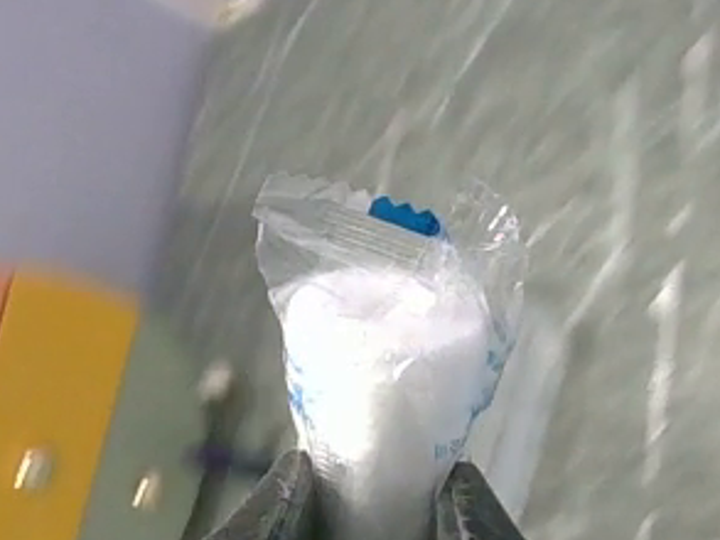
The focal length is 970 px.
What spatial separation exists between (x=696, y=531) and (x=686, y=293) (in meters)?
0.106

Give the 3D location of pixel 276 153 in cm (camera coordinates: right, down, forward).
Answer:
(-6.2, -8.6, 74.2)

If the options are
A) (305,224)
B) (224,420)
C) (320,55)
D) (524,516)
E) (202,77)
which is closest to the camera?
(305,224)

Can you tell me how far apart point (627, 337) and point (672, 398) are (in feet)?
0.132

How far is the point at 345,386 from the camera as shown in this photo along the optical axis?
0.433 ft

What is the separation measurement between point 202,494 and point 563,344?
1.048 ft

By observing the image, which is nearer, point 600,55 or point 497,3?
point 600,55

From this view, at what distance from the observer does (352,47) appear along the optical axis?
2.312 ft

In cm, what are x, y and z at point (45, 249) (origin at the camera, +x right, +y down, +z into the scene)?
(-25.4, -1.5, 80.6)

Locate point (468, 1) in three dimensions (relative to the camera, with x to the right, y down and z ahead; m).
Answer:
(0.068, -0.167, 0.617)

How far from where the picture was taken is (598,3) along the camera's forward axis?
1.728 ft

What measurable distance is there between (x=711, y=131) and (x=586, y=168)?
0.072 m

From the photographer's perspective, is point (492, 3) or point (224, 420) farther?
point (224, 420)

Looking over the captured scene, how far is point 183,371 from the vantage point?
64.1cm

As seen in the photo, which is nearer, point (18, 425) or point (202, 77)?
point (18, 425)

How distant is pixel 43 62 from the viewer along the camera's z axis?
82.4cm

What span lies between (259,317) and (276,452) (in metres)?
0.108

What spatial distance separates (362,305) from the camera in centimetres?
13.3

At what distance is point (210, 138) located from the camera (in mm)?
836

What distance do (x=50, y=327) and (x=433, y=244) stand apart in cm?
48.7

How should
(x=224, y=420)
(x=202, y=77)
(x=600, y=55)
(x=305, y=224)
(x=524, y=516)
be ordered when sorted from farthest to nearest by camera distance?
1. (x=202, y=77)
2. (x=224, y=420)
3. (x=600, y=55)
4. (x=524, y=516)
5. (x=305, y=224)

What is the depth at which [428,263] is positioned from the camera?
137mm

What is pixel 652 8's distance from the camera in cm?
49.6
